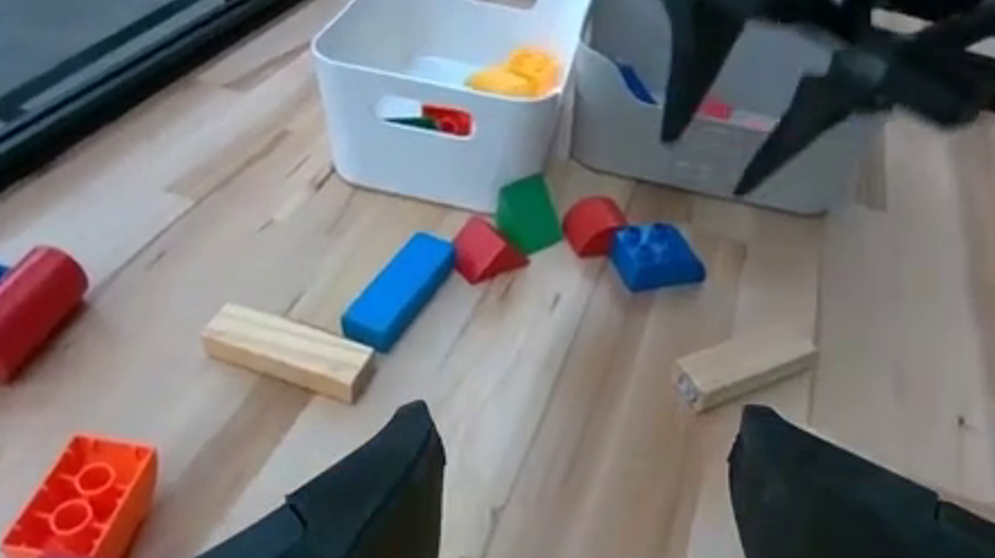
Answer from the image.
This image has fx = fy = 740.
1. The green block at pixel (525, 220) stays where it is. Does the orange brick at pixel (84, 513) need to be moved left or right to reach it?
right
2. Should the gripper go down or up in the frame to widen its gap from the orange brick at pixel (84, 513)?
up
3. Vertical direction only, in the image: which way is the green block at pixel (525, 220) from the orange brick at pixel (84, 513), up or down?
up
